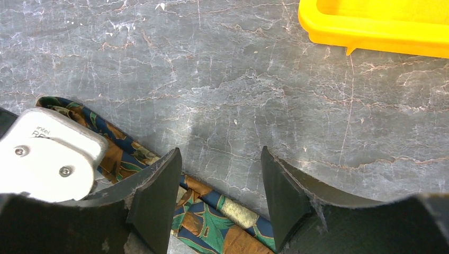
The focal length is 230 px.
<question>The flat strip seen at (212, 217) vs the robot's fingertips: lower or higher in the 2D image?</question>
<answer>lower</answer>
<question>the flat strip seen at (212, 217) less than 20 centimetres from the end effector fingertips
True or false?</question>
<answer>true</answer>
